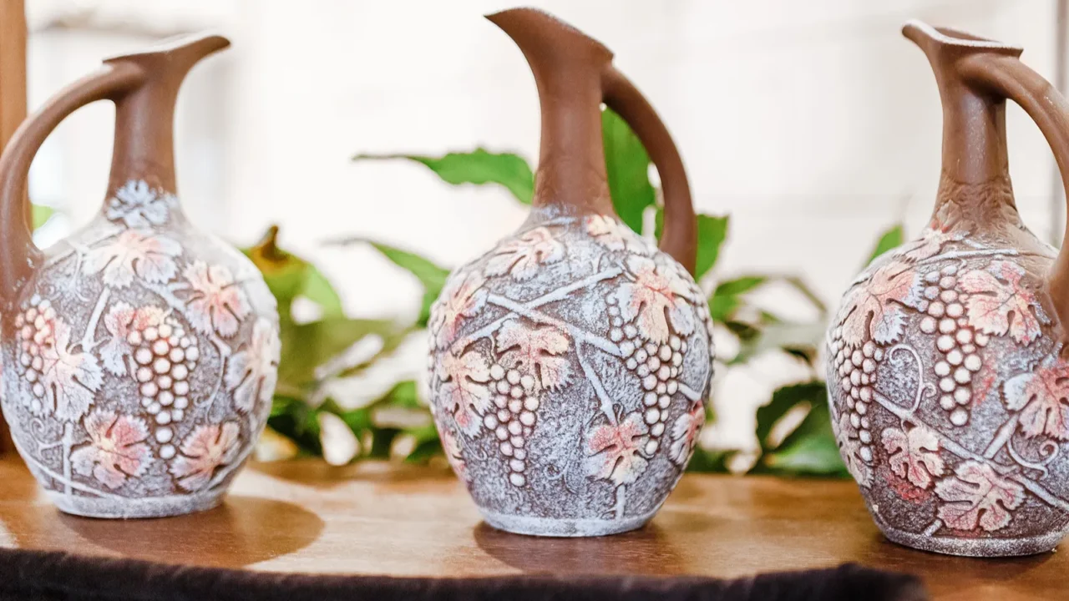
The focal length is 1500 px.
**How wide is the clay jug at column 575, row 320, so I know how far to open the claw, in m? Digits only.**
0.141

**From the camera, how far is the jug neck at column 564, row 111, in m? Digits only.**
0.800

**how long is the jug neck at column 564, row 111
I need it in m. Digits only.**
0.109

**Could you tell me how long the clay jug at column 575, row 320 is in the real world, in m? Digits only.**
0.255

**If you measured the jug handle at column 664, row 163 with a tape, what would you get along its longest side, in m? Digits only.**
0.126

